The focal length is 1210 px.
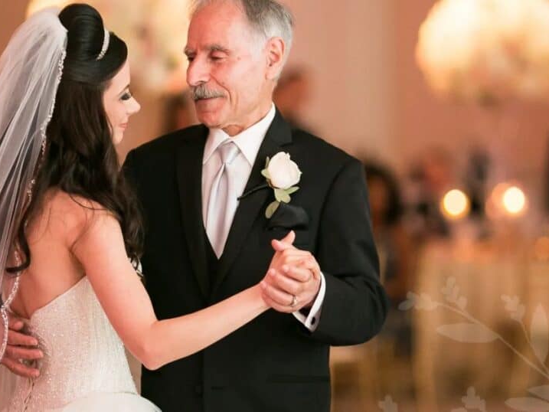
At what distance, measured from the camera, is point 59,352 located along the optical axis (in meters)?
2.70

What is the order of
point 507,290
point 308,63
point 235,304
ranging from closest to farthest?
point 235,304 < point 507,290 < point 308,63

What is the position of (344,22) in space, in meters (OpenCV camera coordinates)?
(0.73, -1.91, 12.59)

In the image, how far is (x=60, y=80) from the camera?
262 cm

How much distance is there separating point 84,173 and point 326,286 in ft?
1.89

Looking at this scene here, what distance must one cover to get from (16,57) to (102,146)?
30 cm

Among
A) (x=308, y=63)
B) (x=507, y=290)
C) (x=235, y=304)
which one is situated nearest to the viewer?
(x=235, y=304)

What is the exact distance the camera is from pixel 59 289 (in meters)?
2.63

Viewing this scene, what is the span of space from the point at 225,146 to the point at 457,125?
11.1 meters

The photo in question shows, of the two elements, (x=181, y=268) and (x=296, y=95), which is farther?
(x=296, y=95)

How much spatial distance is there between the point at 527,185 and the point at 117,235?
11176 mm

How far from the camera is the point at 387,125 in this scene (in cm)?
1352

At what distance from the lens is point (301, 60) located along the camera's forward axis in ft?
39.8

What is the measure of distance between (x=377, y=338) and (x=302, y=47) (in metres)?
5.26

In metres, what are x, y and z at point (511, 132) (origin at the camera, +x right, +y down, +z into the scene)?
(2.56, -0.79, 13.12)

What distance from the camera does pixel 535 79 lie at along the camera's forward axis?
8449 mm

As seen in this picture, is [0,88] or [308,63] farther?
[308,63]

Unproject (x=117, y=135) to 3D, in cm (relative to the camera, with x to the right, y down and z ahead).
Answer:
(-34, -15, 264)

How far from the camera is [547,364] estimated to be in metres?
7.41

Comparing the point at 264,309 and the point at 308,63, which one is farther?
the point at 308,63

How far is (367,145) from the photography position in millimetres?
13049

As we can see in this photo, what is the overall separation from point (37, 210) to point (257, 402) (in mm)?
680

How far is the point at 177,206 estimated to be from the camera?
2.88 metres
